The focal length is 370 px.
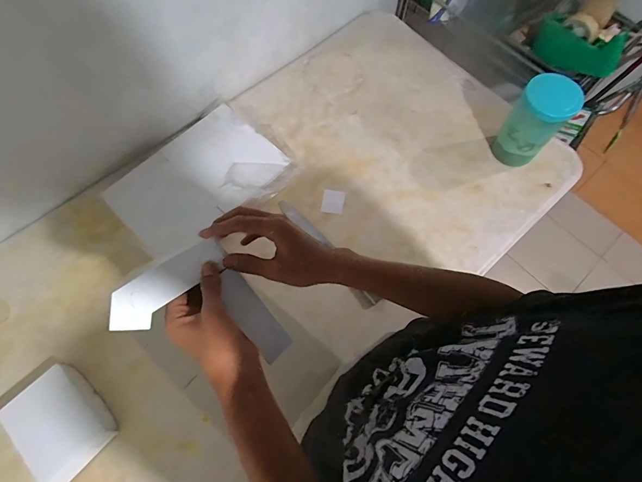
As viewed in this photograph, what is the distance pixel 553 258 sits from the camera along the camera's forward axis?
145.9 centimetres

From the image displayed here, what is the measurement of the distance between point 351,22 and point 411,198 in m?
0.55

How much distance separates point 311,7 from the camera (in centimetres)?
92.9

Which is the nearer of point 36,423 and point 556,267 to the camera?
point 36,423

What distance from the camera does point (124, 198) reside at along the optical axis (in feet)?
2.54

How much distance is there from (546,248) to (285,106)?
1.19 m

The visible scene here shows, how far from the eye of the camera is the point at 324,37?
1.03 metres

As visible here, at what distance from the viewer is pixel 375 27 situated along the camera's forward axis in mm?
1007

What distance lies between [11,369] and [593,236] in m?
1.90

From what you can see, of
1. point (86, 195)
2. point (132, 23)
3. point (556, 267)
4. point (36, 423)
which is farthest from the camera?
point (556, 267)

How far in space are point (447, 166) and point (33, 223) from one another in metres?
0.96

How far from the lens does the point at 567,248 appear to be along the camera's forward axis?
58.35 inches

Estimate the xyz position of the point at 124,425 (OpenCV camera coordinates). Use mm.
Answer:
(-353, 331, 661)

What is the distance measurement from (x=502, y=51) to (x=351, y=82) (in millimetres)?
446

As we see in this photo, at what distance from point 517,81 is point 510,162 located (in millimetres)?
355

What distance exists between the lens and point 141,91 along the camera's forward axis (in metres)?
0.83

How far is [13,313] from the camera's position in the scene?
2.437ft

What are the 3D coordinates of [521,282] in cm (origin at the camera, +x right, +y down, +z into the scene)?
(77.8, 16.2, 142.7)

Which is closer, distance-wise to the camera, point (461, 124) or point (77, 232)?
point (77, 232)

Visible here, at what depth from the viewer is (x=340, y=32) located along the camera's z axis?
1039mm

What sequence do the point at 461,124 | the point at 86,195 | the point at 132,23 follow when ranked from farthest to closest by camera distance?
the point at 461,124 > the point at 86,195 > the point at 132,23

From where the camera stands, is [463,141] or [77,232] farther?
[463,141]

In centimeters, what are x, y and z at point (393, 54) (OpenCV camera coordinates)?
(19.8, -50.7, 99.7)
